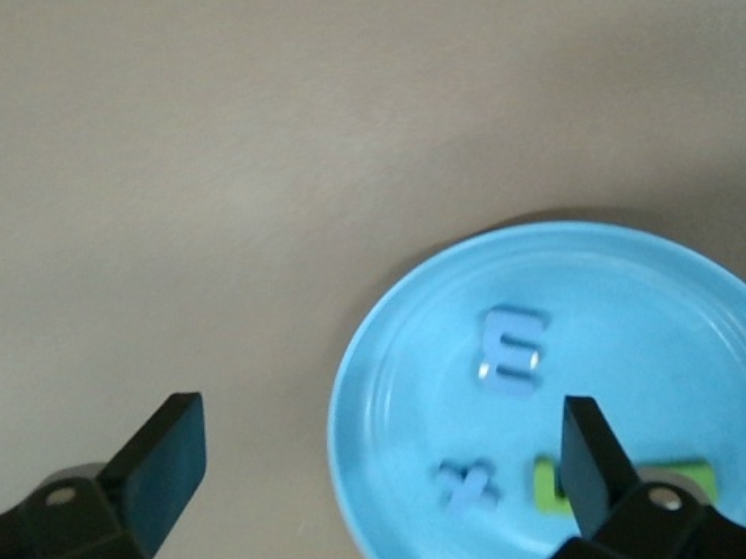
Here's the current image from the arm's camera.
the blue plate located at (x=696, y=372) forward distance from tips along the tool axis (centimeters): 8.2
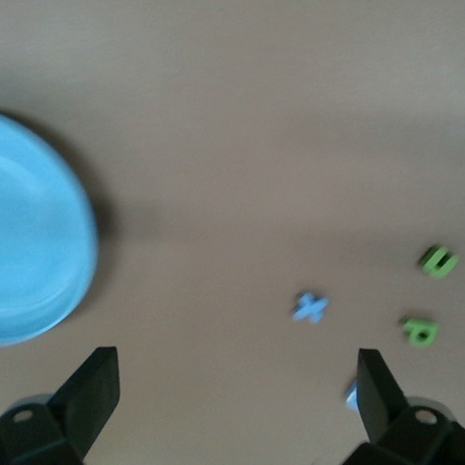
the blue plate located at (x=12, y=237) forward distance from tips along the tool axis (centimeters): 17.6
